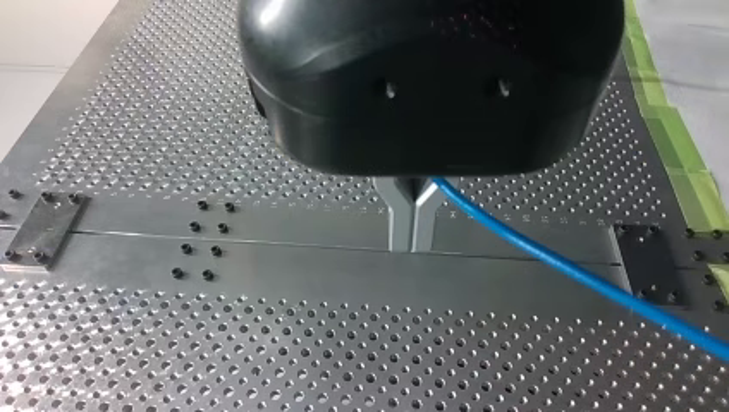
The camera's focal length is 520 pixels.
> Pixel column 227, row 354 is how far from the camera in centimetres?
46.9
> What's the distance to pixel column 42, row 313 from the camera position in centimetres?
49.2
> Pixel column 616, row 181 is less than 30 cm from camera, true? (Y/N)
N
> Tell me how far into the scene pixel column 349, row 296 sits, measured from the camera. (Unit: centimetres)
51.0
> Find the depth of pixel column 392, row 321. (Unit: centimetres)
49.3
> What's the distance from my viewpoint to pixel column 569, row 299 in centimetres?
51.2
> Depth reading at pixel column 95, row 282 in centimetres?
51.6
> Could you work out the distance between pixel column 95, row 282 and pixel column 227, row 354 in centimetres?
16.1
